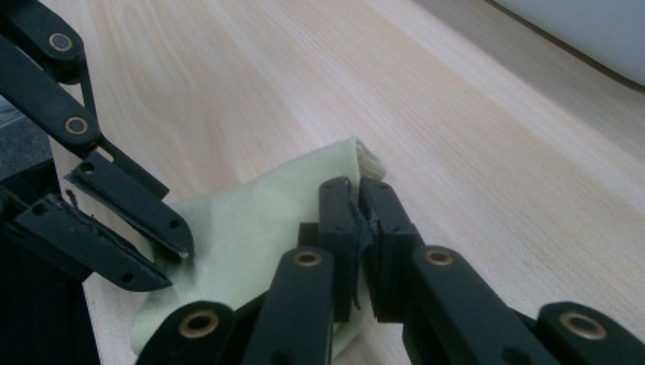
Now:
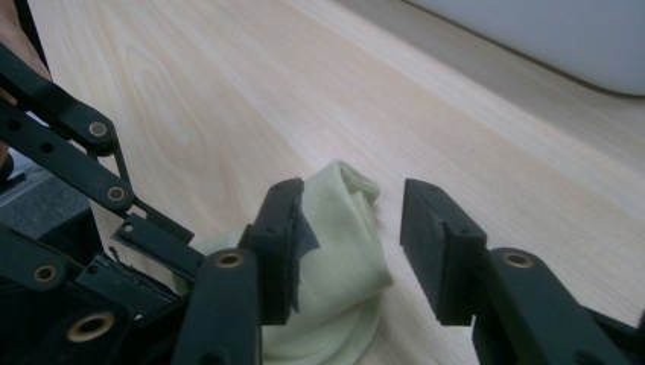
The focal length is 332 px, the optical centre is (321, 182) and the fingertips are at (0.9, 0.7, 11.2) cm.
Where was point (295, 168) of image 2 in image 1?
[290, 131]
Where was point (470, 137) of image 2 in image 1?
[485, 119]
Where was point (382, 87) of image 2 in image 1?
[393, 54]
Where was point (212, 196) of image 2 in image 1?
[193, 153]
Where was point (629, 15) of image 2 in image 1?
out of view
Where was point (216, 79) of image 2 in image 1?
[208, 24]
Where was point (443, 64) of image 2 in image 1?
[462, 37]
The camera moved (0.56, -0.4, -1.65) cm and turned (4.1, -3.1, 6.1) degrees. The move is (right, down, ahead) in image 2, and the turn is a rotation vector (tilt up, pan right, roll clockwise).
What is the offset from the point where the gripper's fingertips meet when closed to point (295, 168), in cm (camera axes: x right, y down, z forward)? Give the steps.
In image 1: (290, 131)
Lens distortion: small
Without the rotation = (290, 131) rotated by (-4.1, 3.1, -6.1) degrees = (304, 158)
Parallax in y = 158 - 168 = -10 px
Pixels from centre = 158 - 182 = -24 px
Depth = (focal length × move down - pixels from centre × move ahead) / parallax = (332 × (-0.4) - (-24) × (-1.65)) / (-10) = (-132.8 - 39.6) / (-10) = -172.4 / (-10) = 17.2 cm
Right of the camera = (x - centre x) × depth / focal length = (295 - 321) × 17.2 / 332 = -1.3 cm
Down from the camera = (y - centre y) × depth / focal length = (168 - 182) × 17.2 / 332 = -0.7 cm
From the fingertips = (right, down, depth) - fingertips = (-1.3, -0.7, 17.2) - (0.9, 0.7, 11.2) = (-2.2, -1.4, 6.0) cm
Would closing now pinch that exact spot? no
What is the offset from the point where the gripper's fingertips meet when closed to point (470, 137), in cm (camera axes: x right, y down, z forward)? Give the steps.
In image 1: (485, 119)
Lens distortion: small
Without the rotation = (485, 119) rotated by (-4.1, 3.1, -6.1) degrees = (499, 124)
Parallax in x = 499 - 470 = 29 px
Pixels from centre = 499 - 321 = 178 px
Depth = (focal length × move right - pixels from centre × move ahead) / parallax = (332 × 0.56 - 178 × (-1.65)) / 29 = (185.92 - (-293.7)) / 29 = 479.62 / 29 = 16.5 cm
Right of the camera = (x - centre x) × depth / focal length = (470 - 321) × 16.5 / 332 = 7.4 cm
Down from the camera = (y - centre y) × depth / focal length = (137 - 182) × 16.5 / 332 = -2.2 cm
From the fingertips = (right, down, depth) - fingertips = (7.4, -2.2, 16.5) - (0.9, 0.7, 11.2) = (6.5, -2.9, 5.3) cm
Would closing now pinch that exact spot? no
